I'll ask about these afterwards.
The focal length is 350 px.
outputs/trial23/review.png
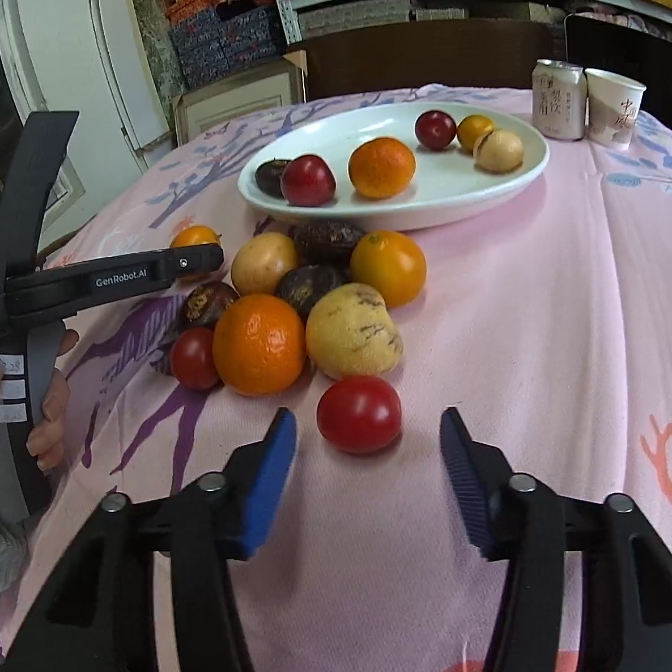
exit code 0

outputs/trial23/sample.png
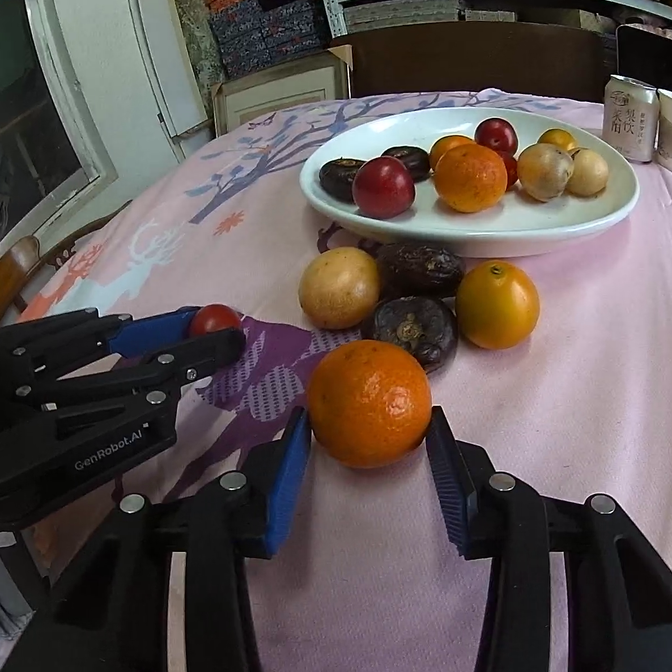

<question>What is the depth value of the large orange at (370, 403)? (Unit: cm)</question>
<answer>10.3</answer>
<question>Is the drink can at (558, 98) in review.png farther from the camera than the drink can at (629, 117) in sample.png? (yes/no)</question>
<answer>Yes.</answer>
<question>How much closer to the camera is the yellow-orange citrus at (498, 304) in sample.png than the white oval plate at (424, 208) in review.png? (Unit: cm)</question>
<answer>4.5</answer>
